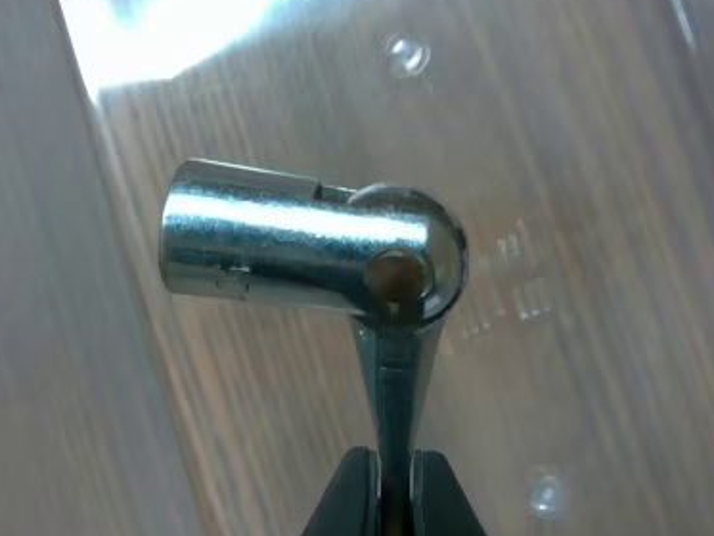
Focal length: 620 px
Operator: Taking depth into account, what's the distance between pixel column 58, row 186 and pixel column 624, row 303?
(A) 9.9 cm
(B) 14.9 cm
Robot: B
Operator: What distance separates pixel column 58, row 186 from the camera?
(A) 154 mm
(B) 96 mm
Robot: A
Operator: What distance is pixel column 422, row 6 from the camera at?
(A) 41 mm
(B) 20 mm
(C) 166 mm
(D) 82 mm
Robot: C
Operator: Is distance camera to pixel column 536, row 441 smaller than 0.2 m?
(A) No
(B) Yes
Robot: B
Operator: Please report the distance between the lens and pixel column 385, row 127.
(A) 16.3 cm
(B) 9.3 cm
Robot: A
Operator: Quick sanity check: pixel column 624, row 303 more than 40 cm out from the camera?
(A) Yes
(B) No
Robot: B
